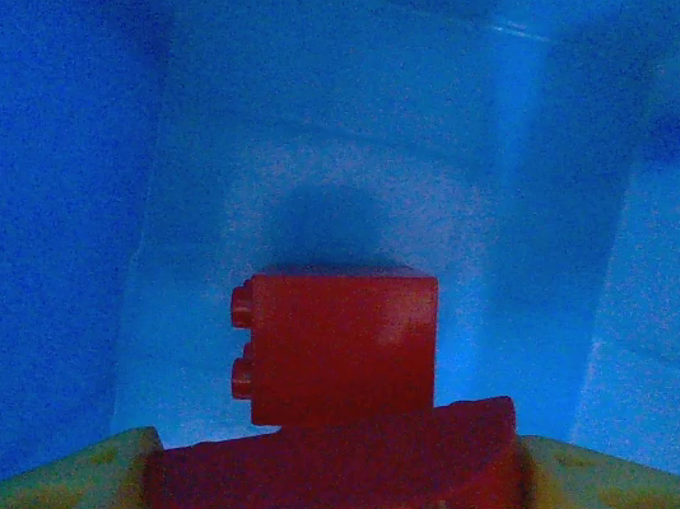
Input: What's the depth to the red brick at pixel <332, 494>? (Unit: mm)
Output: 70 millimetres
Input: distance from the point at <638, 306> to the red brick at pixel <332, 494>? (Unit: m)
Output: 0.096 metres
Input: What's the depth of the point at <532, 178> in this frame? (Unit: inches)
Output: 5.3 inches
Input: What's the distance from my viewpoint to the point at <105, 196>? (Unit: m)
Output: 0.113 metres
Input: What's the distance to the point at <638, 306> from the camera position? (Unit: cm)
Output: 12.4 centimetres
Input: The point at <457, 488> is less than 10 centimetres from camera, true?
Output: yes
